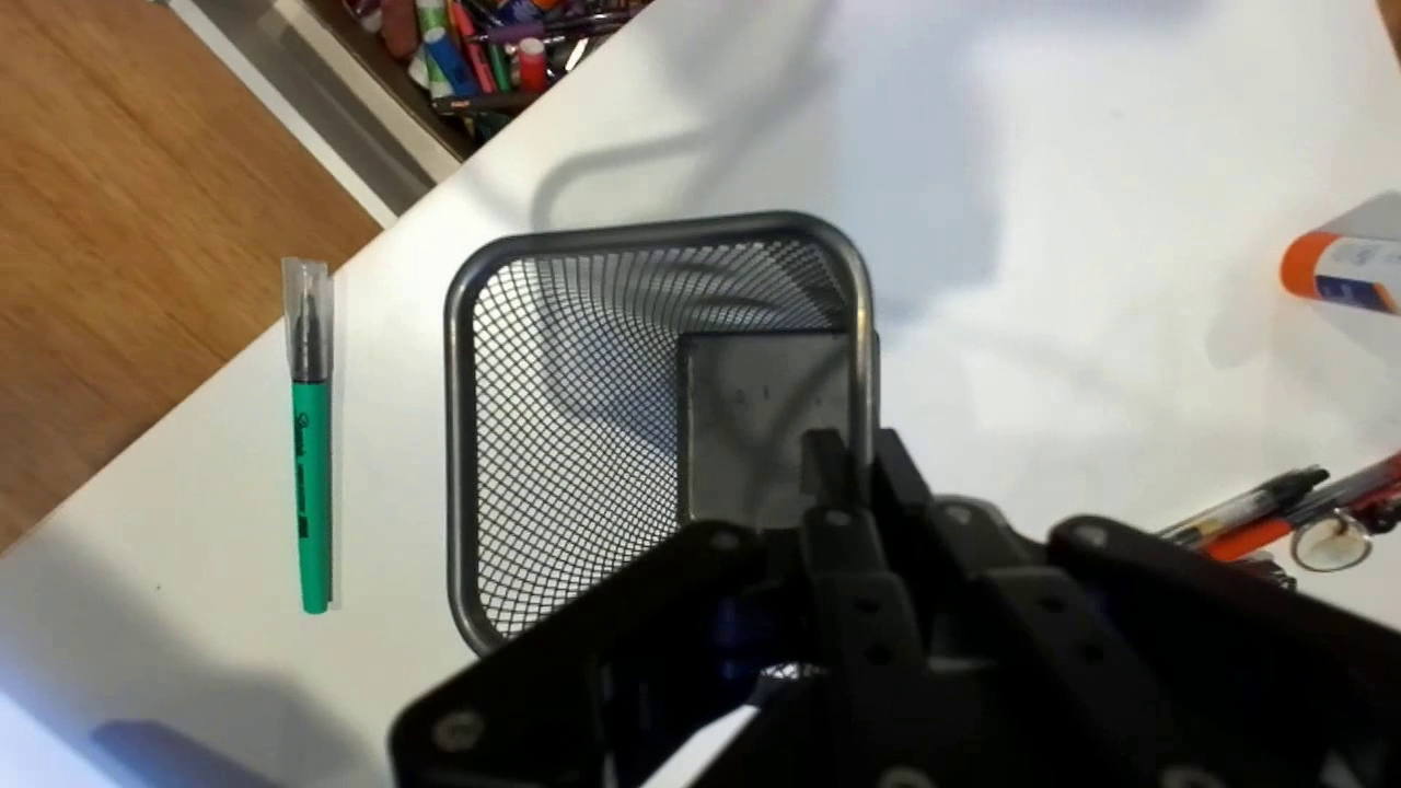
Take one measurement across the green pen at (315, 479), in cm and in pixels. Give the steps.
True size ≈ 13.1 cm
Endpoints: (306, 261), (322, 612)
Apparent size = √((322 − 306)² + (612 − 261)²) = 351 px
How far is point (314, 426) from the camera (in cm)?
28.0
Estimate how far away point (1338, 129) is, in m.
0.32
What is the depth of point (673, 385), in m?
0.26
